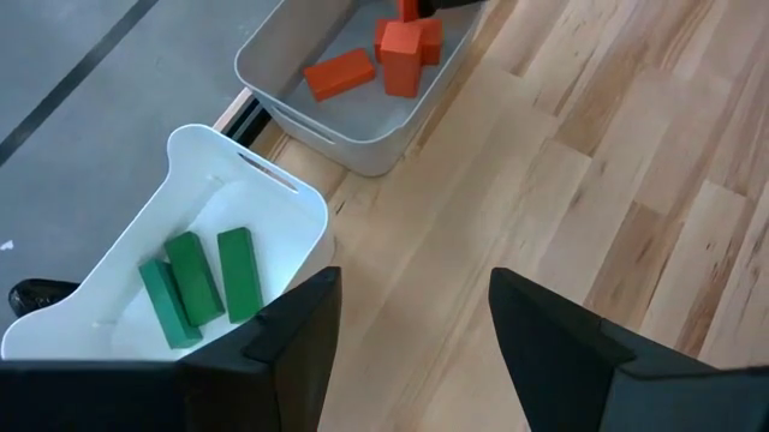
| width of the salmon block located at (343, 72) in scene | 3.3 cm |
| length (the salmon block located at (343, 72)) | 6.0 cm |
| the salmon block located at (343, 72) range from camera | 36.0 cm |
| the white tray located at (225, 191) camera range | 34.4 cm |
